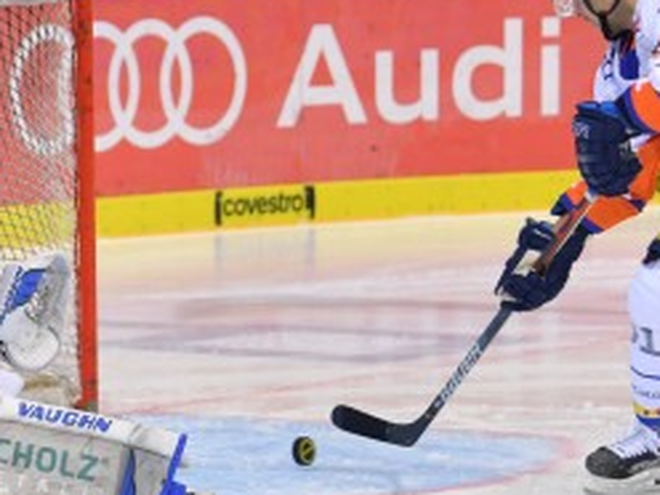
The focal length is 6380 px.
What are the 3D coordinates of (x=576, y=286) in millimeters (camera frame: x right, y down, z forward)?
(697, 109, 18093)

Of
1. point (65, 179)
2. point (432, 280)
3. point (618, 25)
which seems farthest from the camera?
point (432, 280)

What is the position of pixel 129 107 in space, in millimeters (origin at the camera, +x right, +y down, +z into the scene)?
(-632, -440, 20066)

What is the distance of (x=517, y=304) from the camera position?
12463 millimetres

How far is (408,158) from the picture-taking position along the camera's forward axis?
69.2ft

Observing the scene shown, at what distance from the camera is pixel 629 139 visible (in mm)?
11851

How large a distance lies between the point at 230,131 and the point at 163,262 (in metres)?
1.44

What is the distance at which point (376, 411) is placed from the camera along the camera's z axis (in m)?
14.6

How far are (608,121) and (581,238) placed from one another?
748mm

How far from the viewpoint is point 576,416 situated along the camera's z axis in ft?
46.9

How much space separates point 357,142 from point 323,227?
438 mm

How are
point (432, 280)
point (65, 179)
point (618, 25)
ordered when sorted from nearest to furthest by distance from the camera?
point (618, 25) < point (65, 179) < point (432, 280)

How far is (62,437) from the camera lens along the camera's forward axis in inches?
452

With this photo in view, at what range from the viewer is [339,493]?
1254 centimetres

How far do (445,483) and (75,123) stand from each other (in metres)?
1.94

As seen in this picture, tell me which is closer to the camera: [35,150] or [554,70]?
[35,150]

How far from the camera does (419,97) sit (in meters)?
21.1

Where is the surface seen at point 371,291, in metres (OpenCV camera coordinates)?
(0.12, 0.12, 18.02)

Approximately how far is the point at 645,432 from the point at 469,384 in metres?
2.59

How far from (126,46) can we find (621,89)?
816 cm

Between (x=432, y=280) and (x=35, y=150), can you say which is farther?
(x=432, y=280)

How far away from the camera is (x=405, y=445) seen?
13.2 m

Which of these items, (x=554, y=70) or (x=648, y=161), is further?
(x=554, y=70)
